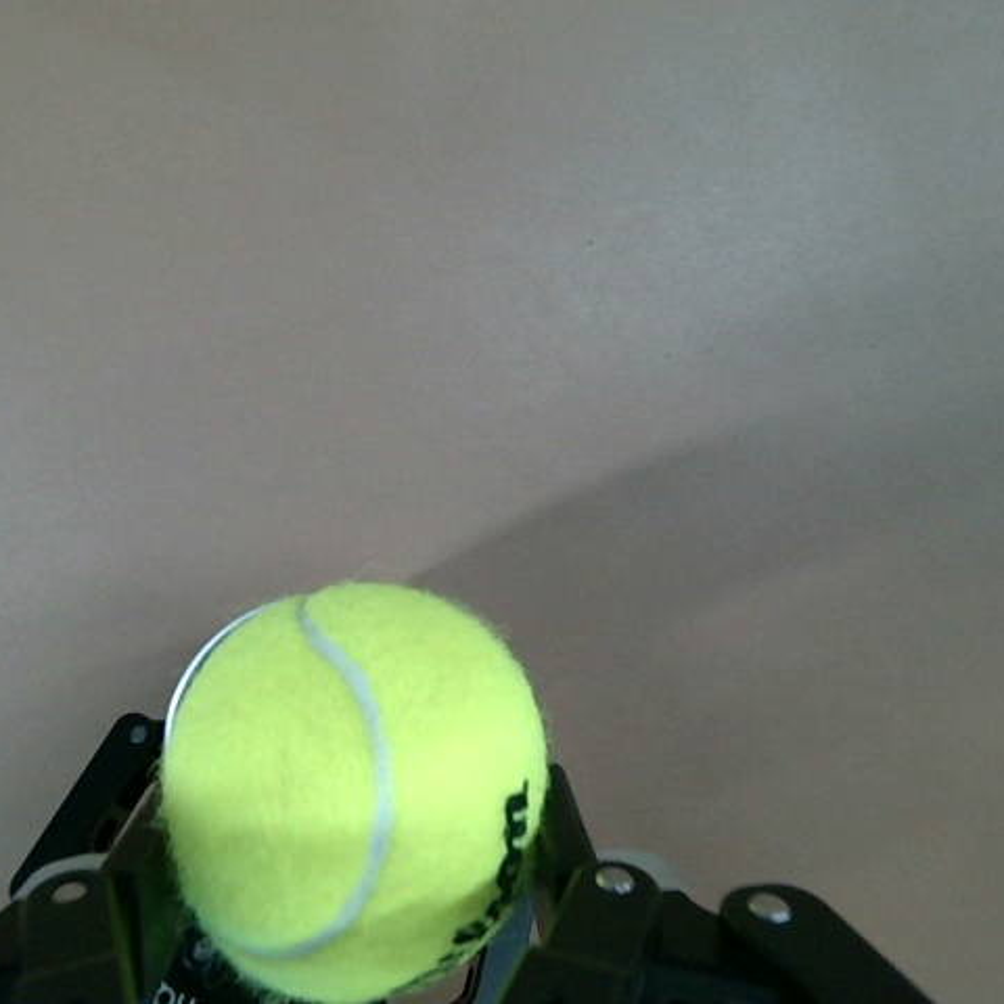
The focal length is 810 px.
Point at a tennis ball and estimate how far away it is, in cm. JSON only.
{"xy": [354, 762], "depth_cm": 12.2}
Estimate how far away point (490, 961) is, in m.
0.183
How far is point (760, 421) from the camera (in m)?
0.381
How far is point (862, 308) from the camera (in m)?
0.377
